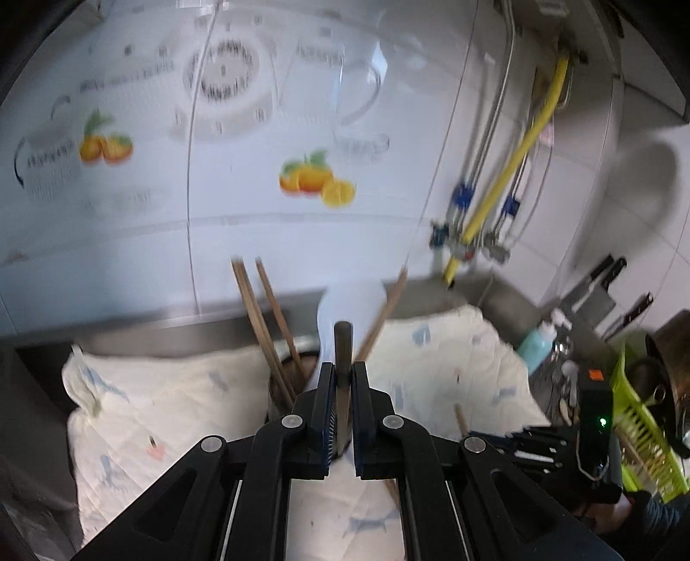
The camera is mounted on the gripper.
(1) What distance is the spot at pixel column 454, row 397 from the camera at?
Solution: 40.8 cm
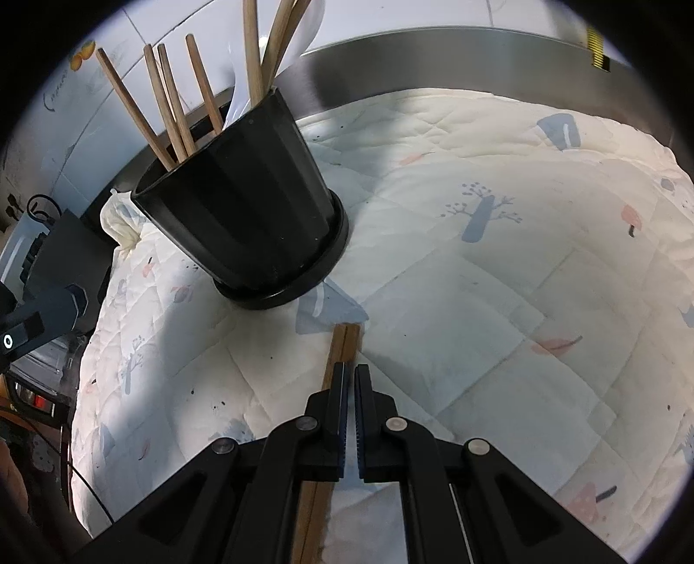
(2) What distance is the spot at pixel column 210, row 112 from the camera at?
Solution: 13.1 cm
